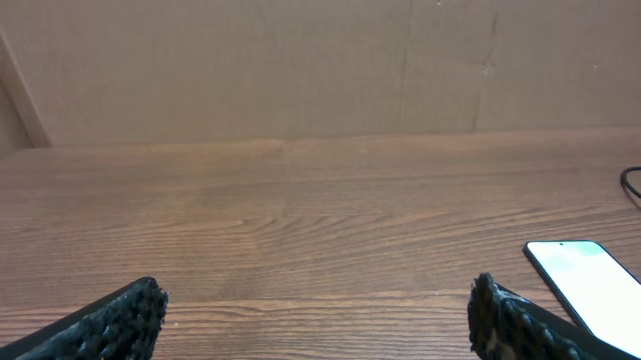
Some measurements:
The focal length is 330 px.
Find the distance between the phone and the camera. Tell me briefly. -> The distance from the camera to the phone is 0.286 m.
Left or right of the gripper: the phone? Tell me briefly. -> Relative to the end effector, the phone falls on the right.
